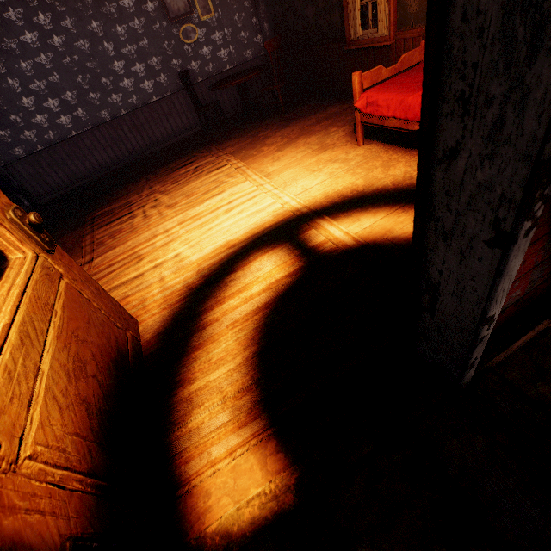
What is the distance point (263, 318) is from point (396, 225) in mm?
1372

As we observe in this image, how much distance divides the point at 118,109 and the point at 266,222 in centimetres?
605

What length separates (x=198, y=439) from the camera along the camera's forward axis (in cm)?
151

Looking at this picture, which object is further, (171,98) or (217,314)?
(171,98)

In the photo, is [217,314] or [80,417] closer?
[80,417]

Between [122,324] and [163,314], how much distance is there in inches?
13.4

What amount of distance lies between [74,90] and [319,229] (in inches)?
270

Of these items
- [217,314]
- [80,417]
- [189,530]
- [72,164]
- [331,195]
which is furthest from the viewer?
[72,164]

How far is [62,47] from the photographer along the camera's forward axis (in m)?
5.56

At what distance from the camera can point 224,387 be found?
1.69 metres

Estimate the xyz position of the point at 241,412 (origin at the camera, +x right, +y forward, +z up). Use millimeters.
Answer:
(-192, 1553, -774)

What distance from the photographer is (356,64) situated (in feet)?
15.6

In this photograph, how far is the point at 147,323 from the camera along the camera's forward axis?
2.30 metres

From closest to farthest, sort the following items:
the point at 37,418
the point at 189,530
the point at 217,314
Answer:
the point at 37,418
the point at 189,530
the point at 217,314

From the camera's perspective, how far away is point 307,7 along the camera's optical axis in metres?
5.14

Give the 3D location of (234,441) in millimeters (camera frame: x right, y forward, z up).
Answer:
(-217, 1460, -878)

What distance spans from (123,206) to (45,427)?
4.21 meters

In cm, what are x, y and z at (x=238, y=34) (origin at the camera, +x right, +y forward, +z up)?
(-89, 671, 586)

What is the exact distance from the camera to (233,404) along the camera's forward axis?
1602 millimetres

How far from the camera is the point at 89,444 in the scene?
1129 mm

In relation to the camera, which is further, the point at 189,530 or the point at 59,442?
the point at 189,530

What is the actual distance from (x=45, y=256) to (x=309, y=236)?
1893 millimetres

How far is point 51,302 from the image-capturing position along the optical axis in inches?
55.0
